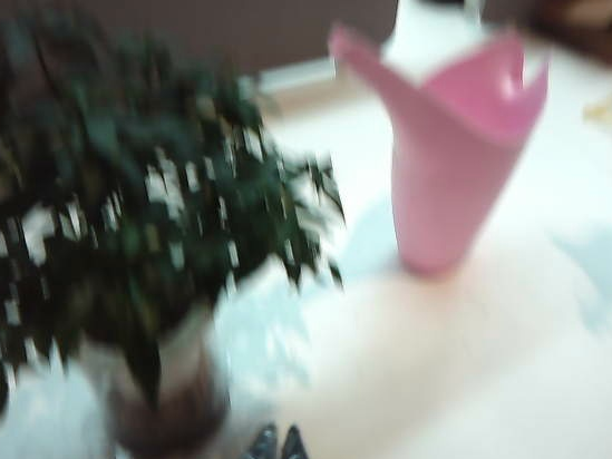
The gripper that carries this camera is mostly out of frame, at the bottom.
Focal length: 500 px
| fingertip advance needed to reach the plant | 14 cm |
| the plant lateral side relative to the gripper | left |
